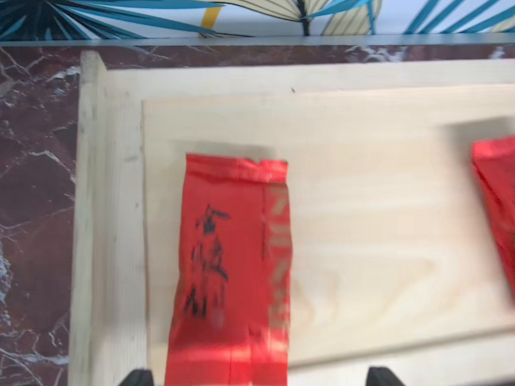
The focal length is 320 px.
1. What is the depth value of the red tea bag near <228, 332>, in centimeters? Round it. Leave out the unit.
15
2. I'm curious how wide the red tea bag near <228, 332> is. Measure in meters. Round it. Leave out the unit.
0.05
